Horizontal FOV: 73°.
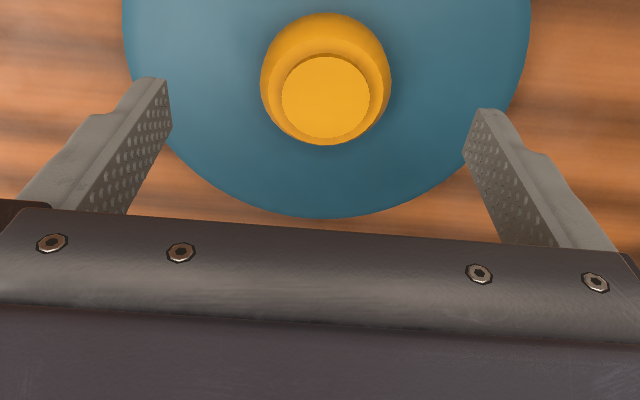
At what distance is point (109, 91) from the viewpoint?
220mm

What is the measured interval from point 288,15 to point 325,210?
106 mm

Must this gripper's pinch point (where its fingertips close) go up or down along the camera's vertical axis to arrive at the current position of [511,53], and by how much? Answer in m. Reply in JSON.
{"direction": "up", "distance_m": 0.032}

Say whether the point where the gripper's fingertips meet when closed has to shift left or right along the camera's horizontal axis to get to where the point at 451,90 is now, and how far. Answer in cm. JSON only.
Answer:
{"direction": "right", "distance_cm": 5.9}

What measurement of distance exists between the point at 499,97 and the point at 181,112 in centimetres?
14.8

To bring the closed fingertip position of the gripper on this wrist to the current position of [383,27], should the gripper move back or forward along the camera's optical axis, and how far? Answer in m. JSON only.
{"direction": "forward", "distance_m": 0.019}

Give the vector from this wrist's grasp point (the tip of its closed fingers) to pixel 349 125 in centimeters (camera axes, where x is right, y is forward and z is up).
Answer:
(1.2, 2.3, 0.1)

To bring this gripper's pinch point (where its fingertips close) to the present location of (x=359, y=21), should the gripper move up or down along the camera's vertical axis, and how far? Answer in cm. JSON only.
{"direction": "up", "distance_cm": 4.3}

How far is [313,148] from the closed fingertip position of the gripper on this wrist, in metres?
0.057

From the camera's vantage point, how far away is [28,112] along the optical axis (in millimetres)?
228

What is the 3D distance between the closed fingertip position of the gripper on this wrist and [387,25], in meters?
0.053

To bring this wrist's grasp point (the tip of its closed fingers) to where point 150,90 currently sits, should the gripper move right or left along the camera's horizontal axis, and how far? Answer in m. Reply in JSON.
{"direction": "left", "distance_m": 0.057}

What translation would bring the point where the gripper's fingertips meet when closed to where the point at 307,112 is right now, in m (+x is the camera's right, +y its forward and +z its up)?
(-0.006, 0.019, 0.006)

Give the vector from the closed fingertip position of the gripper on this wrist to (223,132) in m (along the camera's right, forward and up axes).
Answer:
(-0.048, 0.051, 0.002)

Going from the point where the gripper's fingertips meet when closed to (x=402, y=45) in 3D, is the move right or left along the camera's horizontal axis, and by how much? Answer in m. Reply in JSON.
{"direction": "right", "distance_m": 0.034}

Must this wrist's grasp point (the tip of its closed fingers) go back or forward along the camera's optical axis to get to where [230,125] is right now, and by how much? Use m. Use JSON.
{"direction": "forward", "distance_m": 0.048}

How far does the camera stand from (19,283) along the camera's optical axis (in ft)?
0.210

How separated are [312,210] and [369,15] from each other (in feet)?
0.353

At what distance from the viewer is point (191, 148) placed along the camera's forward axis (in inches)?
8.58

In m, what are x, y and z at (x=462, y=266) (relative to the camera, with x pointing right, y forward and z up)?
(0.025, 0.075, -0.012)
